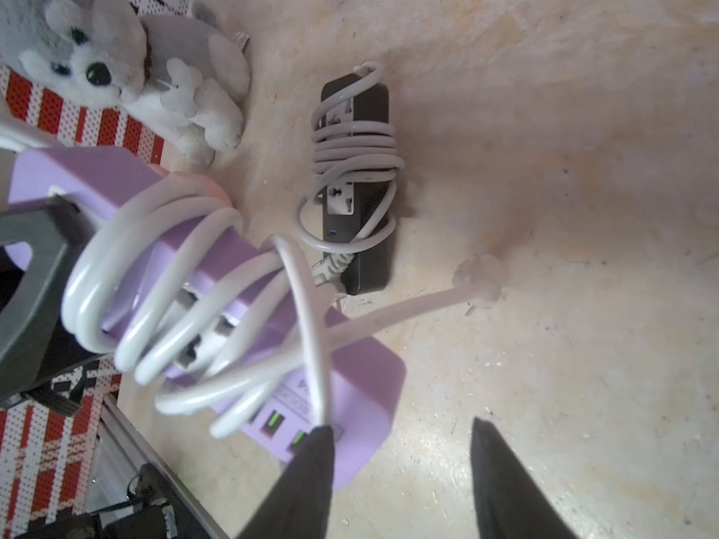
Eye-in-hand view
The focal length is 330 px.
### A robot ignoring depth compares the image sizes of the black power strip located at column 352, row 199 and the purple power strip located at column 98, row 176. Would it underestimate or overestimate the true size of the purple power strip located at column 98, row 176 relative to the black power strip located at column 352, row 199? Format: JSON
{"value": "overestimate"}

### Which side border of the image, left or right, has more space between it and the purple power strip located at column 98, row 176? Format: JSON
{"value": "right"}

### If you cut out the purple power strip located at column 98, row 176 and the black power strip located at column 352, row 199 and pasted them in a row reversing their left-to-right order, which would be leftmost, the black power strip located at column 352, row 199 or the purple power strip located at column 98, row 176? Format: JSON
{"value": "the black power strip"}

